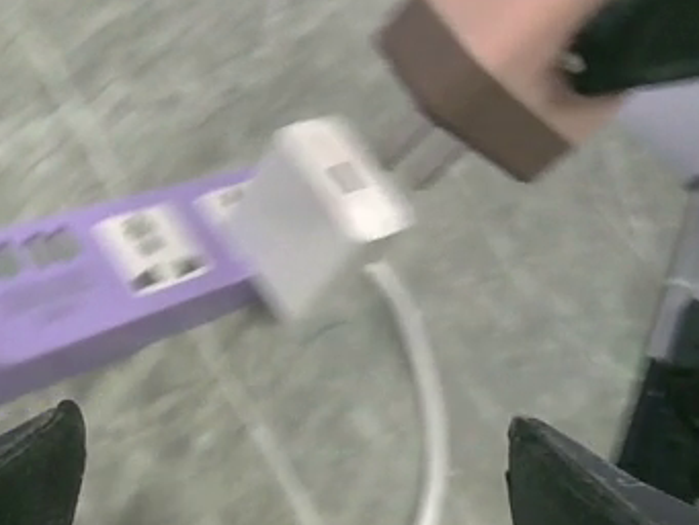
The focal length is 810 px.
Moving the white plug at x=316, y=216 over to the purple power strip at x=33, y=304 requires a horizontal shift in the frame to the left.
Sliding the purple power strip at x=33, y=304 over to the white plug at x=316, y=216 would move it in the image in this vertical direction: up.
